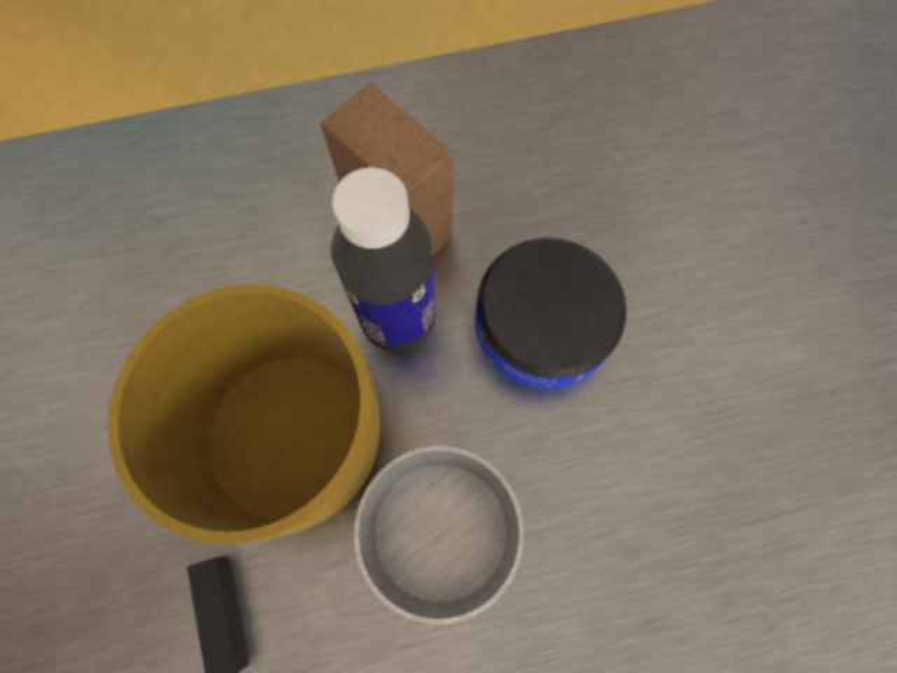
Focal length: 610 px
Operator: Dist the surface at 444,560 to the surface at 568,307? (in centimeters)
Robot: 15
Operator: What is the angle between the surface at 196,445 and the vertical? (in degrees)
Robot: 7
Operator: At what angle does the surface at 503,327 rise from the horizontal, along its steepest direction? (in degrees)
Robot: 0
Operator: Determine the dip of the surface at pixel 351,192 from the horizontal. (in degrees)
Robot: 0
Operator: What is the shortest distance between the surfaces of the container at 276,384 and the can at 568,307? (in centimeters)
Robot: 7
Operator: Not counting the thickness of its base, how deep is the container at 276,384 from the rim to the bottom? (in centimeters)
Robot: 9
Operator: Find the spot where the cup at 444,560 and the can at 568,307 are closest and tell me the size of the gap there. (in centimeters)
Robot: 6
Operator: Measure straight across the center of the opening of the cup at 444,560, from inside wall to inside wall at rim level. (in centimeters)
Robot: 7
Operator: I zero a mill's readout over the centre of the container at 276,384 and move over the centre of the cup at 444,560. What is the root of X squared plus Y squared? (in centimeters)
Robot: 10
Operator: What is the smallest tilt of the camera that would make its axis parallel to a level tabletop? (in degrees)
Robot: 72
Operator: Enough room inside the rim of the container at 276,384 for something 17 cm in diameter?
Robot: no
